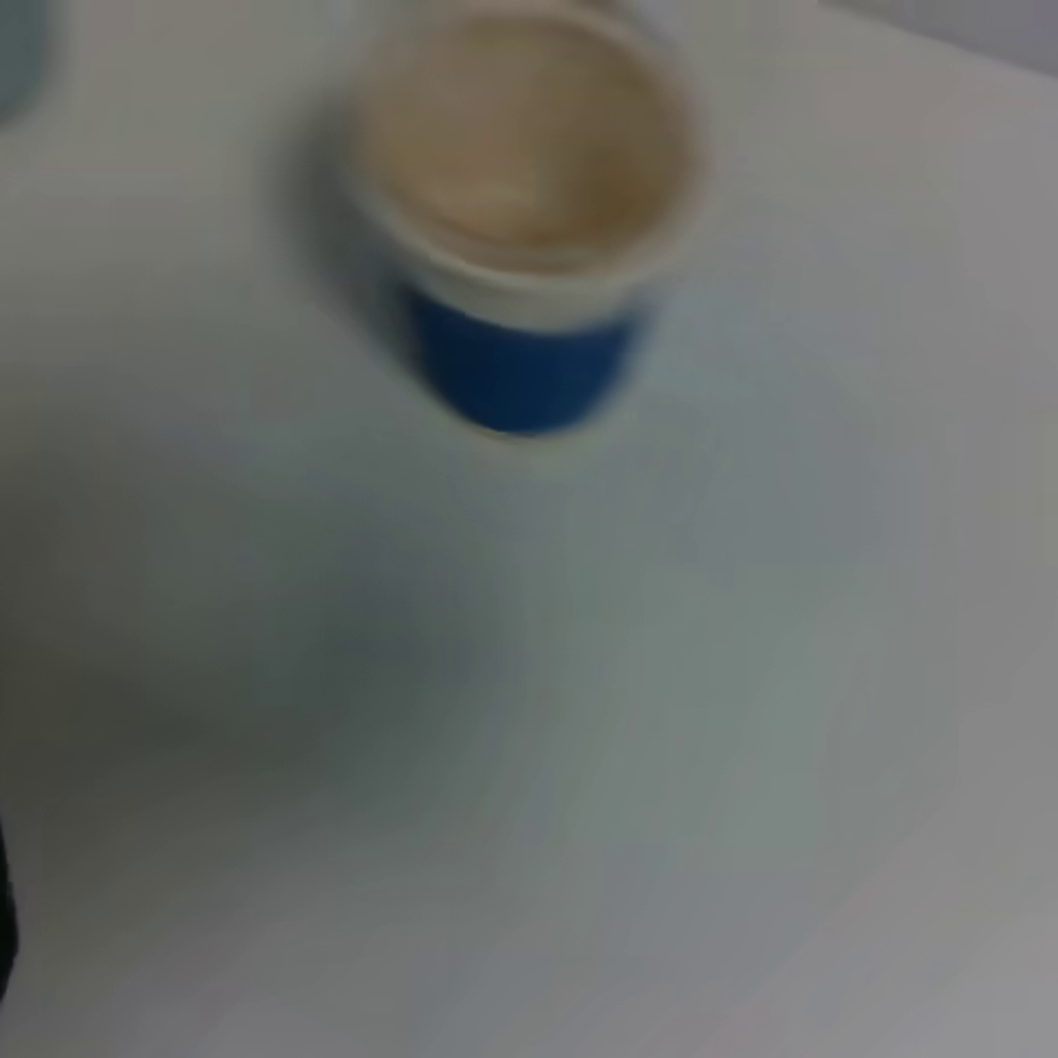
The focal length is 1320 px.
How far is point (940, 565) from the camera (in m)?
0.337
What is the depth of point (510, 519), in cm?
33.5
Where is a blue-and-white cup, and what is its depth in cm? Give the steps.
Location: (523, 159)
Edge pixels: (369, 217), (686, 217)
Size in the image = 686 - 369 = 317 px
Real size ~ 6.4 cm
Distance from the camera = focal length * real size / size in the image = 1320 * 6.4 / 317 = 26.6 cm
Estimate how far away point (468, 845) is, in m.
0.297
